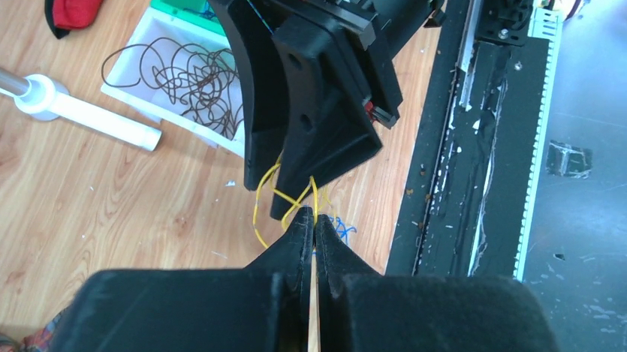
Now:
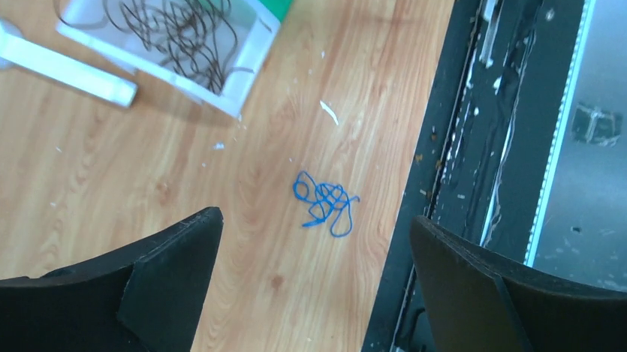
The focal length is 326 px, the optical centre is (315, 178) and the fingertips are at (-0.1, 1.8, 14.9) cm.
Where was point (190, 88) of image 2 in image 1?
[206, 134]
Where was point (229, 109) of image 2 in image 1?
[240, 151]
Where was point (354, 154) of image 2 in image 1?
[350, 189]
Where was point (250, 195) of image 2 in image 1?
[258, 227]
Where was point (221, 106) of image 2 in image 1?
[233, 149]
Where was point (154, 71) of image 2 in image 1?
[176, 120]
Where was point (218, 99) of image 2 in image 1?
[231, 143]
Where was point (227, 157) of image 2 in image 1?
[237, 193]
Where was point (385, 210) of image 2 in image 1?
[380, 240]
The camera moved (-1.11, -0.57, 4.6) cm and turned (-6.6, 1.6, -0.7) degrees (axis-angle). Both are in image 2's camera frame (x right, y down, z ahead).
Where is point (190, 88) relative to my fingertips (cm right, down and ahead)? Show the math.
In image 1: (206, 134)
Lens distortion: small
Without the rotation = (206, 134) rotated by (6.6, -1.6, 0.7) degrees = (194, 93)
Shift in y = 93 - 88 = 5 px, too small to triangulate
Depth by eye ≈ 31.3 cm
Right of the camera ≈ -12.2 cm
Down from the camera ≈ -8.7 cm
Offset = (right, down, depth) - fingertips = (-12.2, -8.7, 31.3) - (-0.1, 1.8, 14.9) = (-12.1, -10.5, 16.4) cm
Between the fingers? no
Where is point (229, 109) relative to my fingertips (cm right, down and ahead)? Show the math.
In image 1: (240, 151)
Lens distortion: small
Without the rotation = (240, 151) rotated by (6.6, -1.6, 0.7) degrees = (230, 111)
Shift in y = 111 - 109 = 2 px, too small to triangulate
Depth by eye ≈ 34.7 cm
Right of the camera ≈ -9.3 cm
Down from the camera ≈ -7.4 cm
Offset = (right, down, depth) - fingertips = (-9.3, -7.4, 34.7) - (-0.1, 1.8, 14.9) = (-9.2, -9.2, 19.8) cm
Between the fingers? no
